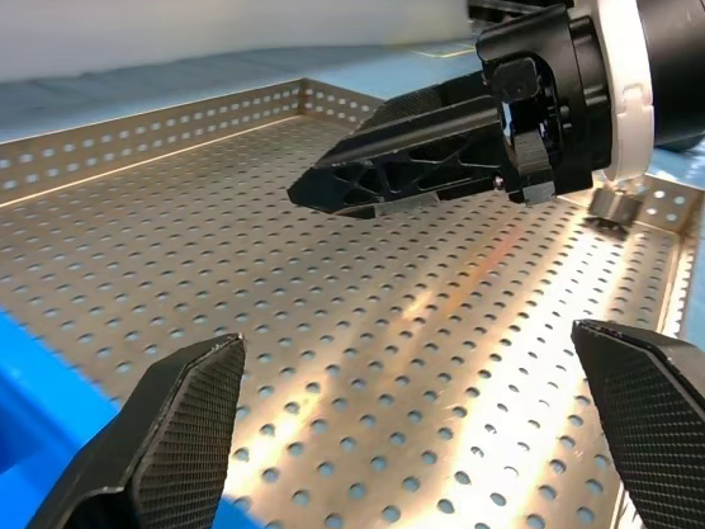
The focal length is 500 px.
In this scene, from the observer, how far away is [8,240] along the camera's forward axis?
0.954ft

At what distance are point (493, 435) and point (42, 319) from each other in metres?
0.217

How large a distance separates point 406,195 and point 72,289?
0.189 metres

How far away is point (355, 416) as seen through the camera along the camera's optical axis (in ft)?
0.687

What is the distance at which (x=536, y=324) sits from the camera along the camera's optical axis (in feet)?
0.898

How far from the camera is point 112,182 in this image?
36.3 cm

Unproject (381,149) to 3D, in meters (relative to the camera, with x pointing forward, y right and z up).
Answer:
(0.158, 0.009, 0.036)

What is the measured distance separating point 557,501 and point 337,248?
0.616 feet

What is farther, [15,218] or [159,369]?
[15,218]

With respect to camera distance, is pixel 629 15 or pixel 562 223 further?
pixel 562 223

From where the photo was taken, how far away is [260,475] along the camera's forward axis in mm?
182

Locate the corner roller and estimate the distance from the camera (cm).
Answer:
(614,206), 36.9 cm

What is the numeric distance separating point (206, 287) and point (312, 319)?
0.063 metres

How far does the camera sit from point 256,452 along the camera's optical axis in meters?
0.190

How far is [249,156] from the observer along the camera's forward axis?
0.425 metres

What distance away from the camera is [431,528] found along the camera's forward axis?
0.567 ft

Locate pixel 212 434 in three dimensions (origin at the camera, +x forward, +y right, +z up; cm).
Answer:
(8.4, -2.4, -2.9)

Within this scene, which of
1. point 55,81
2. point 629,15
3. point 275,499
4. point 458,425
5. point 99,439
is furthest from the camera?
point 55,81
